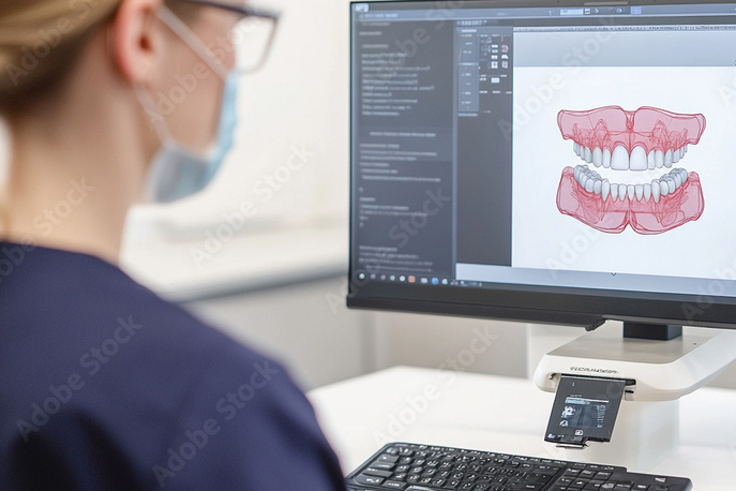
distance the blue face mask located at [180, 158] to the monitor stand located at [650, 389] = 44 cm
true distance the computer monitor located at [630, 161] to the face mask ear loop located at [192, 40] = 44 cm
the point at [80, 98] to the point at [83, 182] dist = 5 cm
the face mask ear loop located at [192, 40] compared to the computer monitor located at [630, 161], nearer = The face mask ear loop
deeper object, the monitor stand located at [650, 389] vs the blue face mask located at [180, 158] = The monitor stand
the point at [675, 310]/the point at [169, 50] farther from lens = The point at [675, 310]
